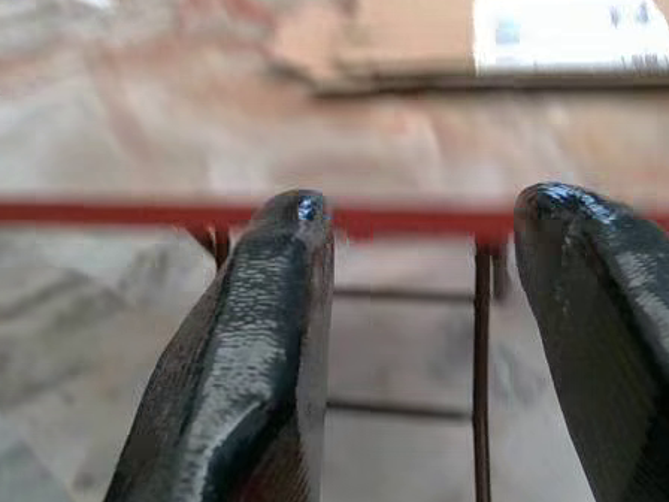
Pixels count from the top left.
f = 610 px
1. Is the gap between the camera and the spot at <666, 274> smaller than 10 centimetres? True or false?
true
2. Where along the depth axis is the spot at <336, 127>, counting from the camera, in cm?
approx. 31 centimetres
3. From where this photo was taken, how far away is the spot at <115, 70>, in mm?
approx. 433 millimetres
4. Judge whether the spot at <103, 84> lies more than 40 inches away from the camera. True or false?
false
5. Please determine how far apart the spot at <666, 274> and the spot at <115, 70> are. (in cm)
approx. 44 centimetres
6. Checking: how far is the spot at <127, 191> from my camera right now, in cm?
approx. 30 centimetres
